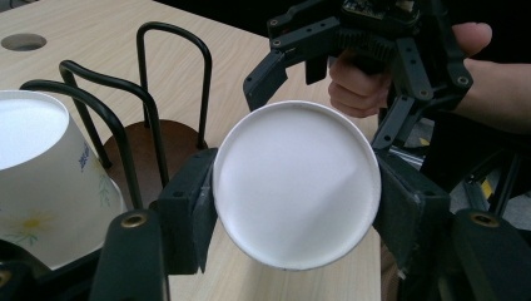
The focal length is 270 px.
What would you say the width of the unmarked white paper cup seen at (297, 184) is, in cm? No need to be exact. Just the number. 5
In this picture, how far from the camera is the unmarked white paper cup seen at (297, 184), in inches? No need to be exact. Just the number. 3
